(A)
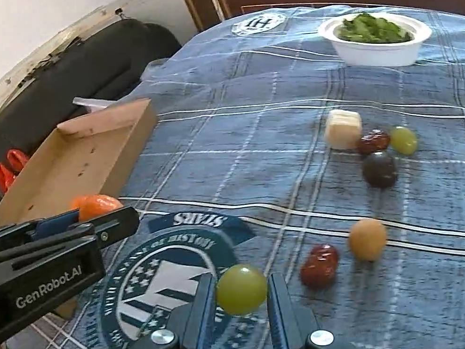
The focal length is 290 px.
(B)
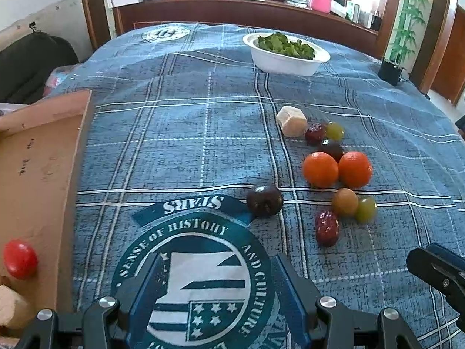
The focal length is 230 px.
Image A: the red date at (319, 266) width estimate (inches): 0.8
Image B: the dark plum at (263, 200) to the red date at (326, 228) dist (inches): 2.1
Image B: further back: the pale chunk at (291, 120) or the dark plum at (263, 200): pale chunk
